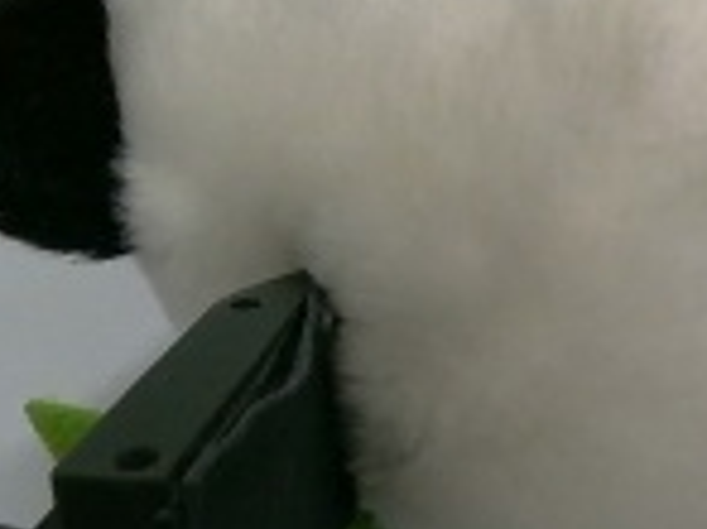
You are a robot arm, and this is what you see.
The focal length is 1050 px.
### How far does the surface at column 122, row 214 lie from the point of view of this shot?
roughly 0.108 m

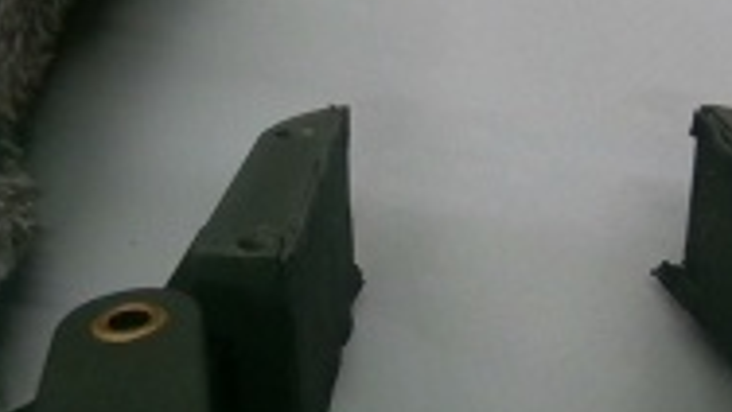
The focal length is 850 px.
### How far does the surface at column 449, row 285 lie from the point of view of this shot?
roughly 0.119 m

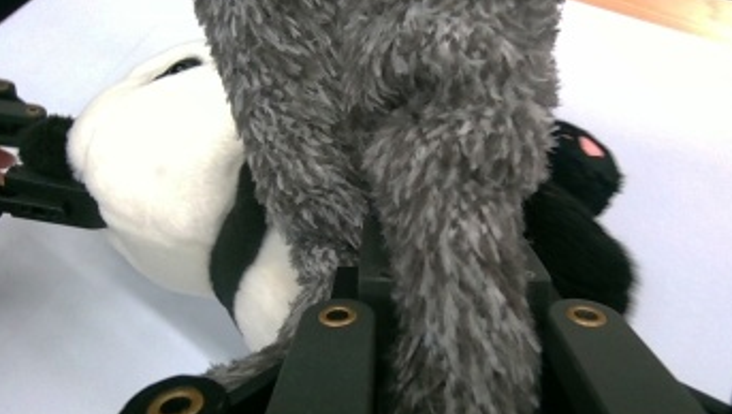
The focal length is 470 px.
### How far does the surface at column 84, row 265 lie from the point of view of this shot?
roughly 0.302 m

